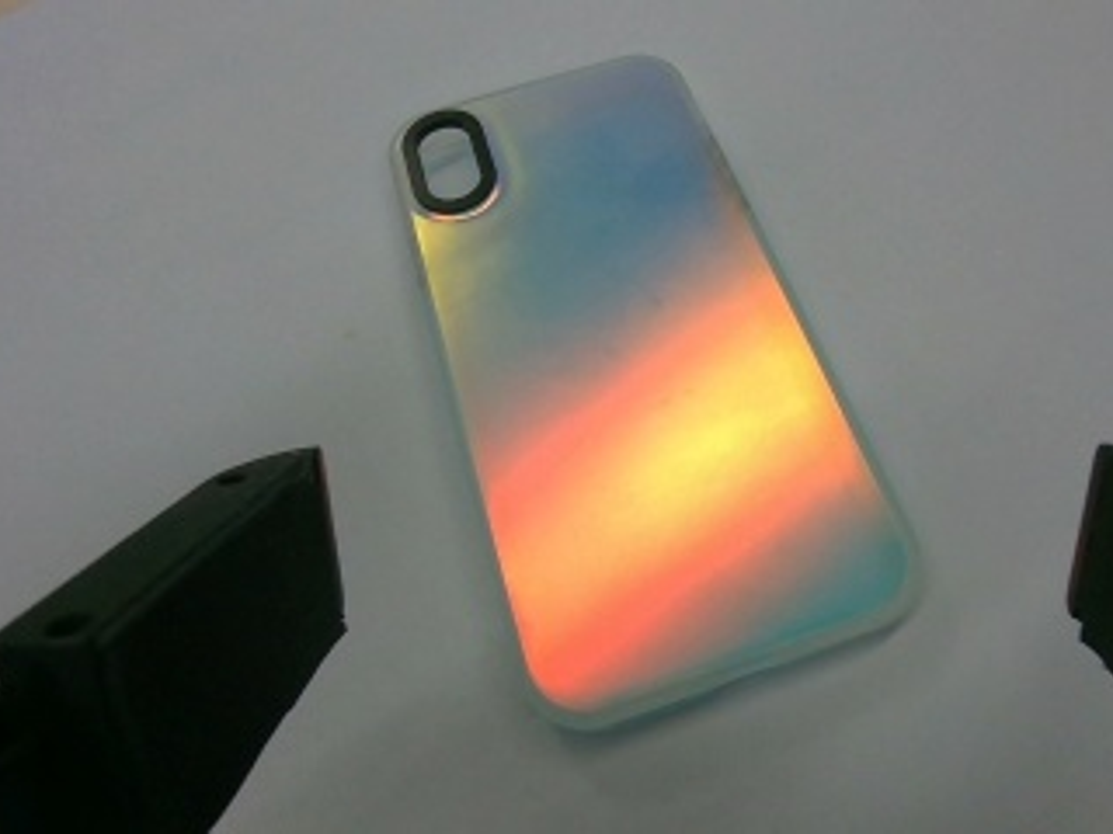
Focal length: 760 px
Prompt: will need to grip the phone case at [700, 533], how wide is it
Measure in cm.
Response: 7.5 centimetres

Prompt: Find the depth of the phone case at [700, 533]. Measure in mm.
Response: 148 millimetres

